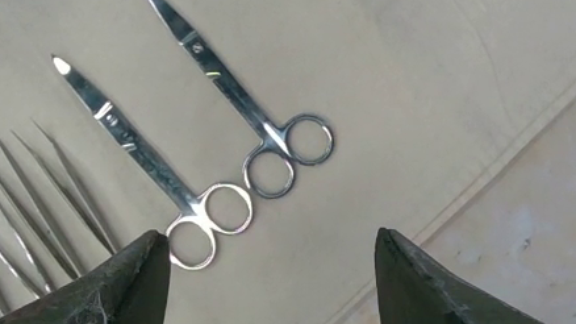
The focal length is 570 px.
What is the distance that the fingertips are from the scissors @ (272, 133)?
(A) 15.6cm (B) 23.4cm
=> (A)
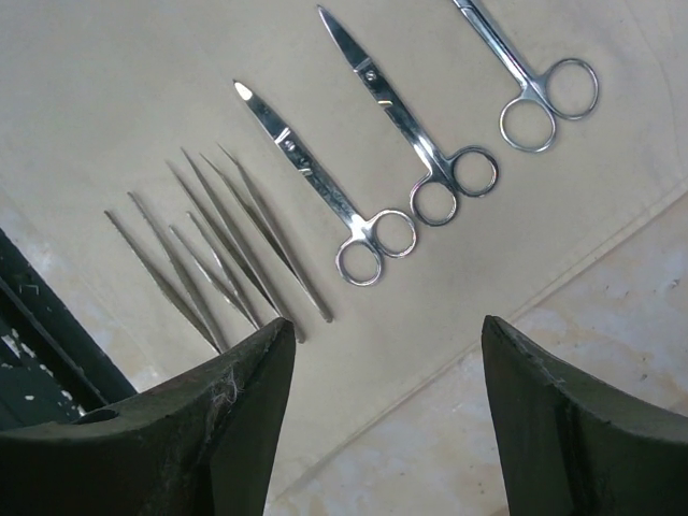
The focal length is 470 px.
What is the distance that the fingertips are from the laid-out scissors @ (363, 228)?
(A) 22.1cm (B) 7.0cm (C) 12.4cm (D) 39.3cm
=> (C)
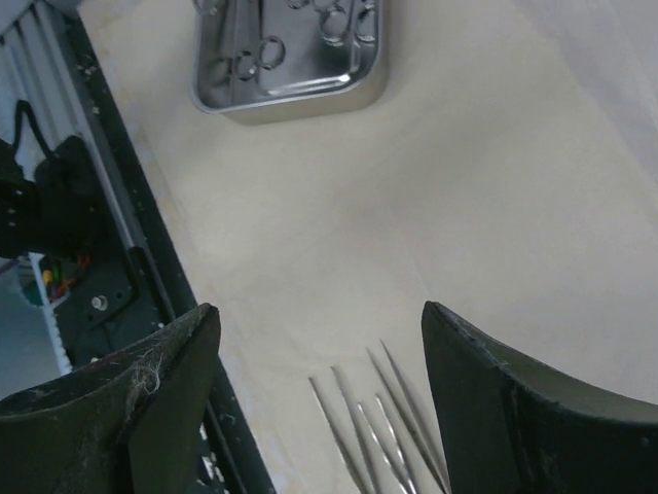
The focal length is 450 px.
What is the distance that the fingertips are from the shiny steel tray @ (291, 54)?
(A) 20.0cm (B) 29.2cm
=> (B)
